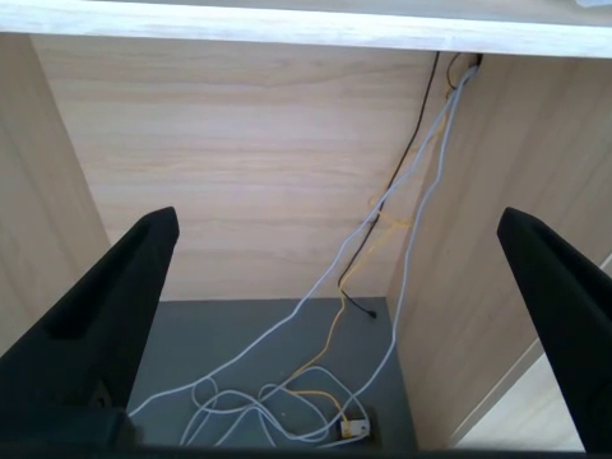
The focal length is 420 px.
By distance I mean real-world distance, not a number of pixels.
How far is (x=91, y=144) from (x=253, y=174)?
1.110 feet

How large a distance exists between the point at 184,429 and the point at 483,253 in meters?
0.81

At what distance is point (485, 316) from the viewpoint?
70.1 cm

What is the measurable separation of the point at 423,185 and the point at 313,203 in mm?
265

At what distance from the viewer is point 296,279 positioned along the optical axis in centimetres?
123.0

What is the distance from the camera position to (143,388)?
1.08 m

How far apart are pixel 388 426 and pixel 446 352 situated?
0.32m

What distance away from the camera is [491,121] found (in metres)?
0.69

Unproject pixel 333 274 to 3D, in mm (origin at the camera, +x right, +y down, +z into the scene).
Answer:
(79, 133, 1212)

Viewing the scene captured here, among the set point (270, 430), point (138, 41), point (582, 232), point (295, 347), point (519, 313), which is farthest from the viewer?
point (295, 347)

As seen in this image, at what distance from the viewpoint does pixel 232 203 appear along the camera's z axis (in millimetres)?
1006

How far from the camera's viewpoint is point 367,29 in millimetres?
242

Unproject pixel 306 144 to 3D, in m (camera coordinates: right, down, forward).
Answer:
(0.001, -0.180, 0.900)

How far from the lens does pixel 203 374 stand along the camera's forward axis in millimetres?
1099

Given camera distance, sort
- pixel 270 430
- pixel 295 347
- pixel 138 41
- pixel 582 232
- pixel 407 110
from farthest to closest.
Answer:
pixel 295 347, pixel 270 430, pixel 407 110, pixel 138 41, pixel 582 232

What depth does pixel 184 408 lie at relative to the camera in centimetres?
104.4

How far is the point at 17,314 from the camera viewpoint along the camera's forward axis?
683mm

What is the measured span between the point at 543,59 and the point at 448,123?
0.26m

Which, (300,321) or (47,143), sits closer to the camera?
(47,143)

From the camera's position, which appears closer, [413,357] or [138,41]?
[138,41]

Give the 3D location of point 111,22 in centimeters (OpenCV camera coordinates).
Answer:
(-10.6, -11.2, 22.9)

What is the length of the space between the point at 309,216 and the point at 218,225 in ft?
0.75
